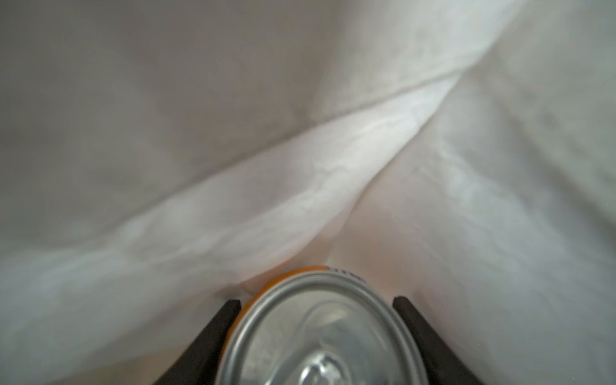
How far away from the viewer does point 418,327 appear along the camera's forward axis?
0.070 metres

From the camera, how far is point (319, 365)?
0.068m

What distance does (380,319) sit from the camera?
7.2 centimetres

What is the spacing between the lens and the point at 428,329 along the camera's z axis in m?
0.071

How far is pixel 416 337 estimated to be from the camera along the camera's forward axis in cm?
7.0

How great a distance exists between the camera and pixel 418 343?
0.069m

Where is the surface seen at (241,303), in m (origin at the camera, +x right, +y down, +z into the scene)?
(-0.031, 0.047, 0.096)

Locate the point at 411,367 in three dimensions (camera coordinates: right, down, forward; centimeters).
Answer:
(2.9, 4.8, 6.3)

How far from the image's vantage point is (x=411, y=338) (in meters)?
0.070

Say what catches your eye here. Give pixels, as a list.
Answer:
- orange can (319,334)

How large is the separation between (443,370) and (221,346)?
0.230 ft

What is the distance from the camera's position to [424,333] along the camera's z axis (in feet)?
0.229
